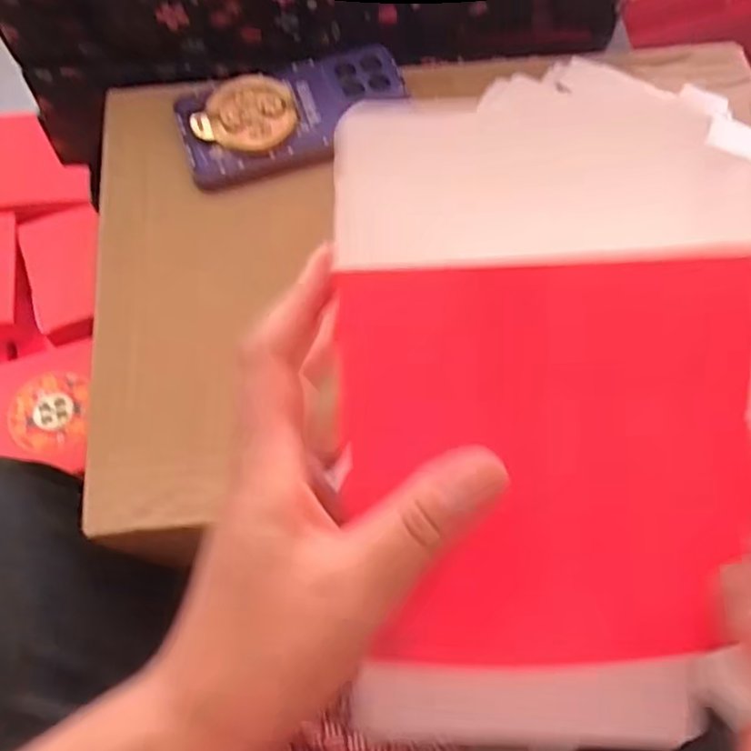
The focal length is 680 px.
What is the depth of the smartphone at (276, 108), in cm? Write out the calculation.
Edge pixels: (183, 145), (405, 82)
Actual size across the view ~ 15.1 cm
Apparent size = sqrt((405 - 183)**2 + (145 - 82)**2) = 231 px
Depth = focal length * actual size / apparent size = 680 * 15.1 / 231 = 44.5 cm
